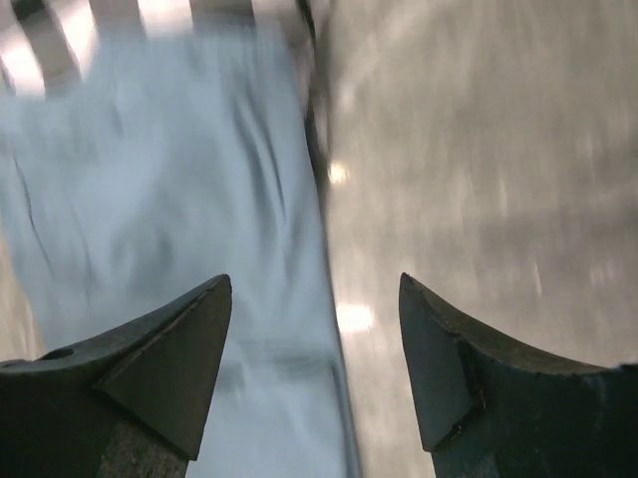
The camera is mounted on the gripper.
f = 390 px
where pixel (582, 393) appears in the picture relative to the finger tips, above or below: below
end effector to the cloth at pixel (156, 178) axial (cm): 16.7
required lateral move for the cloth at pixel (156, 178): left
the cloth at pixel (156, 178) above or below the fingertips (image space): above
